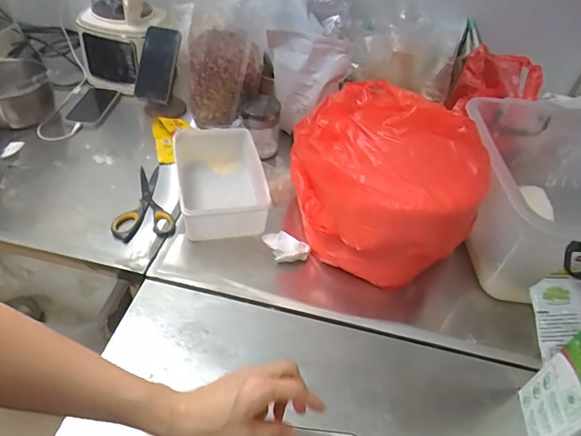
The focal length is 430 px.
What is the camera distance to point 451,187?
2.019 feet

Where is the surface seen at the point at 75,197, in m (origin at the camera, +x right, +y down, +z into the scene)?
(-0.383, -0.036, 0.769)

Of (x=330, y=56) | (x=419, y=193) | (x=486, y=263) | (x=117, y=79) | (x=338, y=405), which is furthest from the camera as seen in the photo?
(x=117, y=79)

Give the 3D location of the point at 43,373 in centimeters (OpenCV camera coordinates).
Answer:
(-20.4, 12.9, 35.8)

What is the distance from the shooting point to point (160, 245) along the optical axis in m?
0.711

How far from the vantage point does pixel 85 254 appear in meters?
0.666

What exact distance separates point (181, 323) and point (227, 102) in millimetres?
484

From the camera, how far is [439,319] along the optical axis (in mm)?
697

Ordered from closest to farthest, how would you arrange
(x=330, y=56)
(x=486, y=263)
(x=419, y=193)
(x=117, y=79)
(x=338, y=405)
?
(x=338, y=405) → (x=419, y=193) → (x=486, y=263) → (x=330, y=56) → (x=117, y=79)

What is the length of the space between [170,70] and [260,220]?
0.474 m

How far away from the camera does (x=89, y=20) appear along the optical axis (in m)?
0.946

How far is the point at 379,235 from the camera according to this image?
62.2cm

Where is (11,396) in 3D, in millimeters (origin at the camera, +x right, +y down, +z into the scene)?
(-227, 146, 352)

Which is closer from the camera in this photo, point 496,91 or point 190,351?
point 190,351

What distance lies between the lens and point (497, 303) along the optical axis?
0.706m

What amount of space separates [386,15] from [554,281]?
73.4cm

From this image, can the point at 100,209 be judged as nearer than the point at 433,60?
Yes

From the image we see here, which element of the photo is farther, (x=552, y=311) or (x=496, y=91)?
(x=496, y=91)

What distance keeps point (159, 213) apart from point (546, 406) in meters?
0.628

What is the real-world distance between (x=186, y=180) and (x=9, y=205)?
301 mm

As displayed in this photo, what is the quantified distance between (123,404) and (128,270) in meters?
0.321

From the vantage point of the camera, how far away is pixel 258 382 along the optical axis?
1.325ft

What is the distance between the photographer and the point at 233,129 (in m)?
0.827
